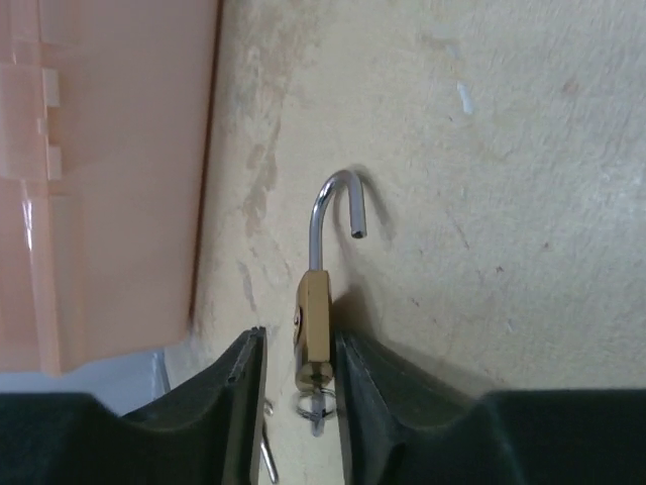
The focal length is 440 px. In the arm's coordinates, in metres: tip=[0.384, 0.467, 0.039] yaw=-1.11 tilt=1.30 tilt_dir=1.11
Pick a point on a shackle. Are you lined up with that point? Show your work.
Shackle: pixel (316, 227)
Going straight down, the gripper lands at: (302, 326)
Error right in the picture ~ -0.007 m (measured parallel to the ground, though from here the point appears right of the landing spot)
Error up in the picture ~ 0.035 m
Picture right, in the arm's axes = (cos(yaw), sin(yaw)) = (cos(-1.11), sin(-1.11)) = (0.445, -0.896)
Picture up, in the arm's axes = (-sin(yaw), cos(yaw)) = (0.896, 0.445)
Move = error right * picture right + error up * picture up = -0.007 * (0.445, -0.896) + 0.035 * (0.896, 0.445) = (0.028, 0.022) m
New position = tip + move = (0.384, 0.467) + (0.028, 0.022) = (0.412, 0.489) m
Length of the move = sqrt(0.028**2 + 0.022**2) = 0.036 m
Lined up (within 0.02 m)? 0.036 >= 0.02, so no
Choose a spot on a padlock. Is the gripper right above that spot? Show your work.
Padlock: pixel (315, 327)
Going straight down, the gripper lands at: (302, 326)
Error right in the picture ~ 0.017 m
Error up in the picture ~ 0.001 m
Picture right, in the arm's axes = (cos(yaw), sin(yaw)) = (cos(-1.11), sin(-1.11)) = (0.445, -0.896)
Picture up, in the arm's axes = (-sin(yaw), cos(yaw)) = (0.896, 0.445)
Move = error right * picture right + error up * picture up = 0.017 * (0.445, -0.896) + 0.001 * (0.896, 0.445) = (0.008, -0.015) m
New position = tip + move = (0.384, 0.467) + (0.008, -0.015) = (0.392, 0.452) m
Length of the move = sqrt(0.008**2 + (-0.015)**2) = 0.017 m
Lined up (within 0.02 m)? 0.017 < 0.02, so yes
